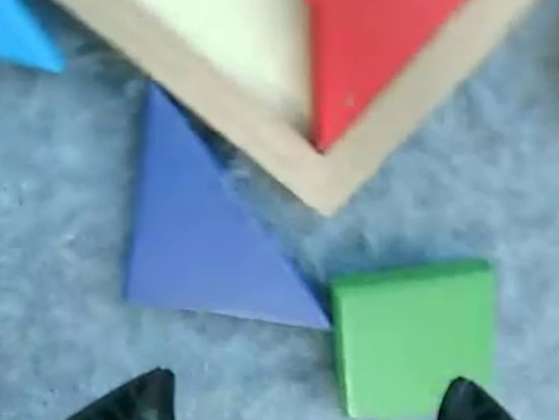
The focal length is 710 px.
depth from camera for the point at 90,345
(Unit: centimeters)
16.6
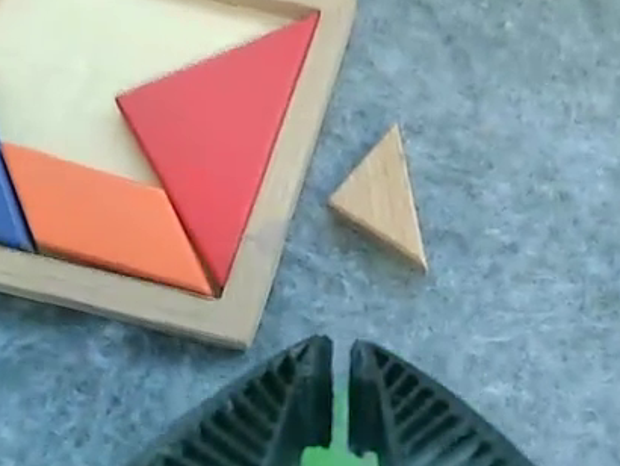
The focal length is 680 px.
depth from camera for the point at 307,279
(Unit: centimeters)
19.0
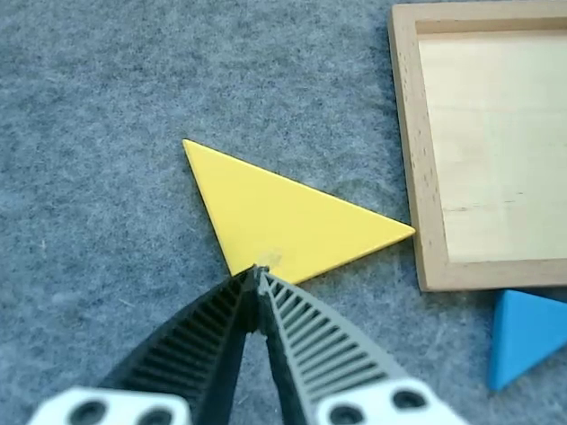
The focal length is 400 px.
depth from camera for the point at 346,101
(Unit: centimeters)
16.9
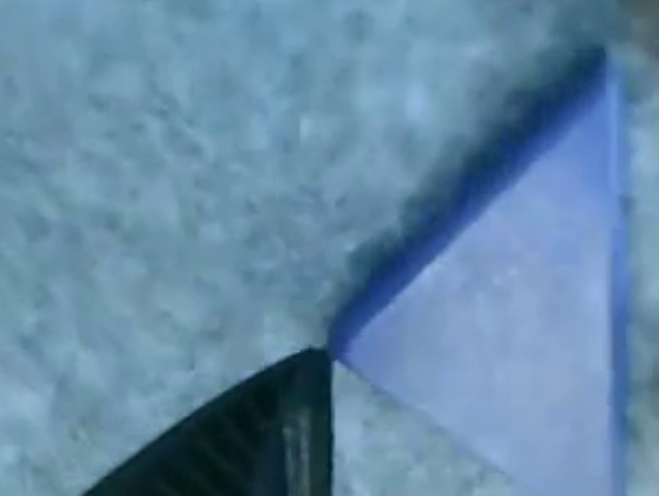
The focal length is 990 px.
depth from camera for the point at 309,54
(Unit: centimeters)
10.3
